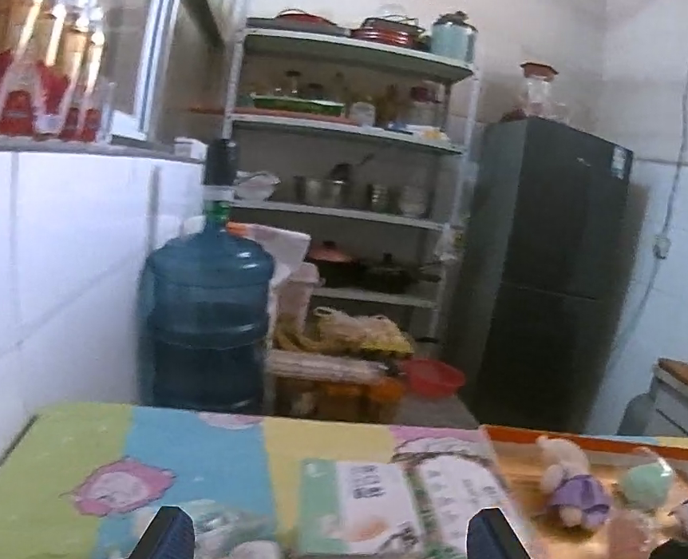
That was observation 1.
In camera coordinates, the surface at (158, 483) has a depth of 34.6 cm.
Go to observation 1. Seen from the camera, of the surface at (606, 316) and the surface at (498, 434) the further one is the surface at (606, 316).
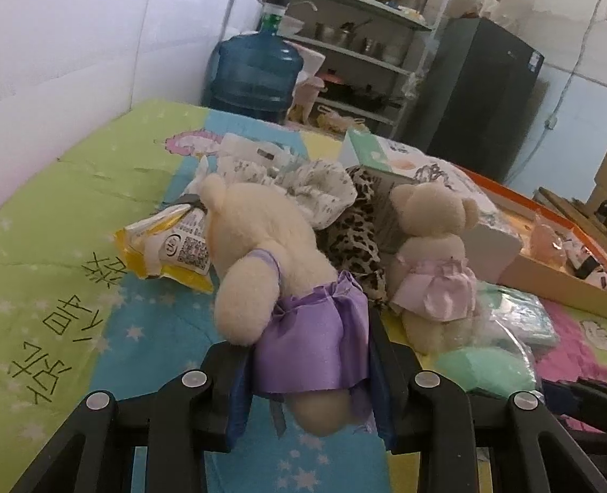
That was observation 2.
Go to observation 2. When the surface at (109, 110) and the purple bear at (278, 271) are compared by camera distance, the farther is the surface at (109, 110).
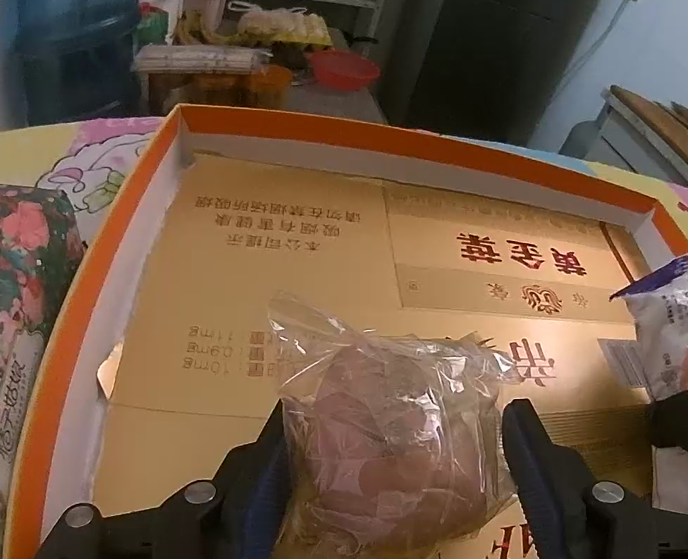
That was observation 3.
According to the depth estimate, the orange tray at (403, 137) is 21.2 cm from the camera.
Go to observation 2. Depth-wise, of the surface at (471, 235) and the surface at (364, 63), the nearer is the surface at (471, 235).
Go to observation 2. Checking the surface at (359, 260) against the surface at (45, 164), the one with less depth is the surface at (359, 260).
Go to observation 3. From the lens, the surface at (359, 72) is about 100.7 cm away.
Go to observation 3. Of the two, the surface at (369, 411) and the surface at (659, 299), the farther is the surface at (659, 299).
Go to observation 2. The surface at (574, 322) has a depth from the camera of 24.4 cm.
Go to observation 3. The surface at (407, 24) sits 175.1 cm from the camera.
